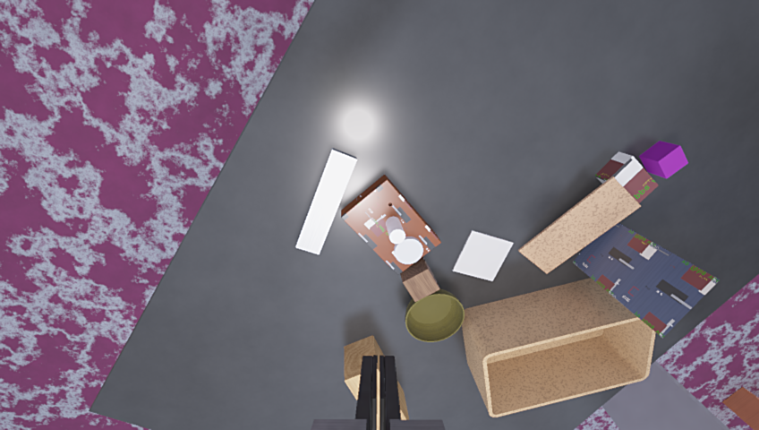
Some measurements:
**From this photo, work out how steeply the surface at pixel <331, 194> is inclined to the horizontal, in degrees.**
about 0°

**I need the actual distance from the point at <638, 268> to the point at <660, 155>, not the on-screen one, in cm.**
about 16cm

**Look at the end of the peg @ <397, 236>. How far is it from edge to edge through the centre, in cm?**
about 2cm

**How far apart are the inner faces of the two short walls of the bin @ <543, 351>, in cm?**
about 24cm

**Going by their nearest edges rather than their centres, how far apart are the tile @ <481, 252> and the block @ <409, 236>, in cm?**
about 5cm

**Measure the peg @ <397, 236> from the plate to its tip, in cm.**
about 4cm

